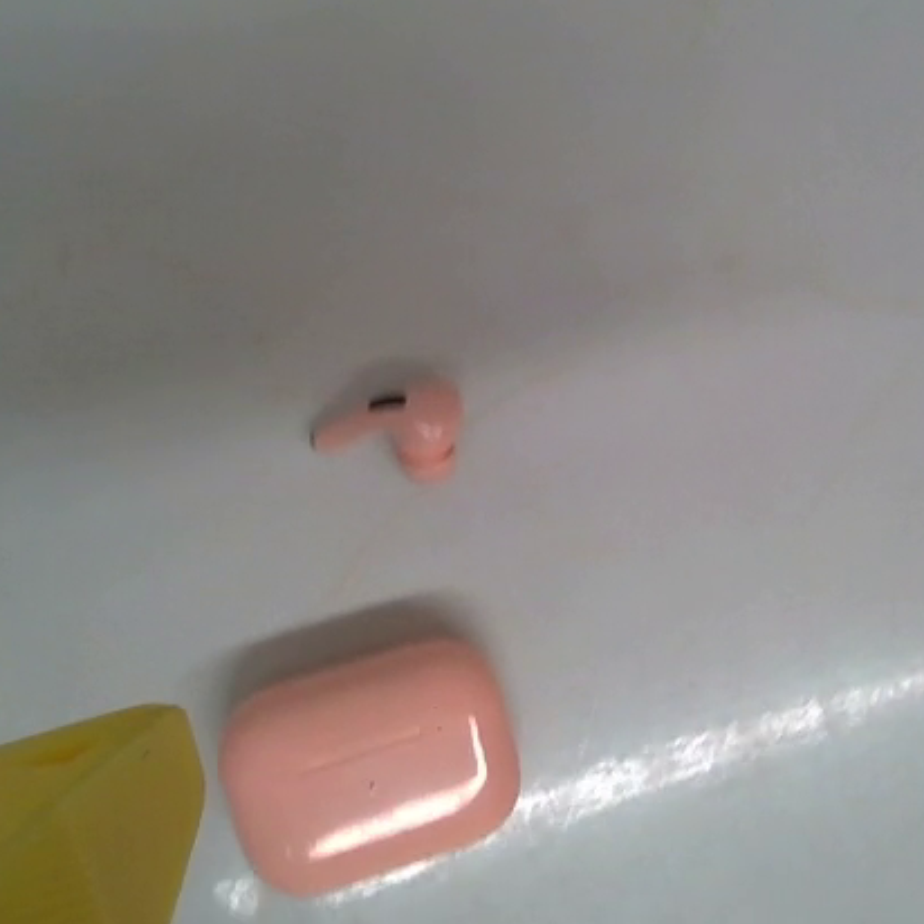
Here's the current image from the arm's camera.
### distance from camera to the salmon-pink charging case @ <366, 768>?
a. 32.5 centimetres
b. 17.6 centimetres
b

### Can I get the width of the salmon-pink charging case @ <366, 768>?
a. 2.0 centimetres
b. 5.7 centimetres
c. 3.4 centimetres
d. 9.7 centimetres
b

